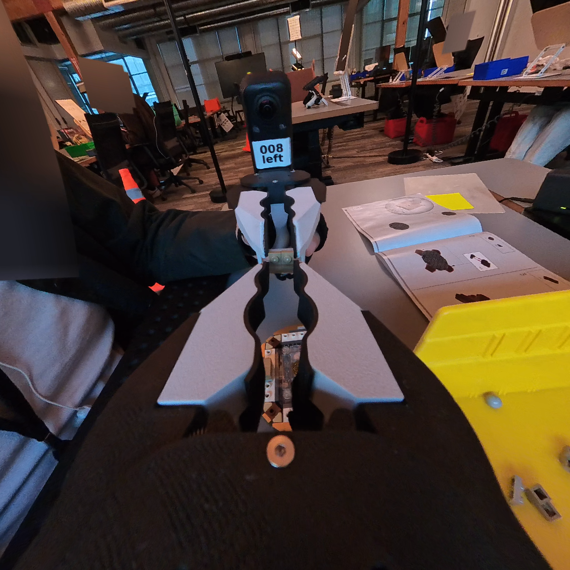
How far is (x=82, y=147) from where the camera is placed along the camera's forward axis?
2438 millimetres

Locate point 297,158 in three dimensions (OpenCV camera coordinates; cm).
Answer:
(8.6, -87.8, 166.3)

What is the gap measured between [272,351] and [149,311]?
0.691ft

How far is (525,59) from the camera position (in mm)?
1861

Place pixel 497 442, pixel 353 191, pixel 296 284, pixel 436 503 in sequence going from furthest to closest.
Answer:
pixel 353 191 > pixel 497 442 > pixel 296 284 > pixel 436 503

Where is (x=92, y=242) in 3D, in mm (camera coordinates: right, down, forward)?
(-243, -54, 302)

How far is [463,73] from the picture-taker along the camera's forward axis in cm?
264.1

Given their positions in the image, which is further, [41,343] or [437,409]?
[41,343]

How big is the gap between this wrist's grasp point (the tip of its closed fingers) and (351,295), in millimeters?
194

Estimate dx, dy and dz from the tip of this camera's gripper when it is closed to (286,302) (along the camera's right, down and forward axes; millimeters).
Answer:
(4, 37, 177)

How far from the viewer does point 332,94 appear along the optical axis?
2.018 meters

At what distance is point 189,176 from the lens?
3.854 m

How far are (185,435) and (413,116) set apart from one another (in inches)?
202.58

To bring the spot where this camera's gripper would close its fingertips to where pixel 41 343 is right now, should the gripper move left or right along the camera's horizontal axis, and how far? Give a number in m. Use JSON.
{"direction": "left", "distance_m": 0.231}

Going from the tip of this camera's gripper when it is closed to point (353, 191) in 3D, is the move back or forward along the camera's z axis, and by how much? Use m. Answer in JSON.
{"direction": "forward", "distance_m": 0.445}

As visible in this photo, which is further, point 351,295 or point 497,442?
point 351,295

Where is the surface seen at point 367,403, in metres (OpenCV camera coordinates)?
(0.022, 0.031, 0.064)

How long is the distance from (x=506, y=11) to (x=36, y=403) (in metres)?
8.294

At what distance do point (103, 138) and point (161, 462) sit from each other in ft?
9.173

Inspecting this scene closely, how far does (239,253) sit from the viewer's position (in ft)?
1.106

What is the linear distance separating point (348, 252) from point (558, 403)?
0.280 m

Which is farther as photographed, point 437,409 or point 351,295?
point 351,295

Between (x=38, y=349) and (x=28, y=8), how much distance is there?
24.857 feet

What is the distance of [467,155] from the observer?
8.817ft

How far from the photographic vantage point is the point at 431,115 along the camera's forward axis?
120.31 inches

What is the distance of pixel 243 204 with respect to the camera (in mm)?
193

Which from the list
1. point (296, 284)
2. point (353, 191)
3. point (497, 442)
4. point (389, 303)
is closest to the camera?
point (296, 284)
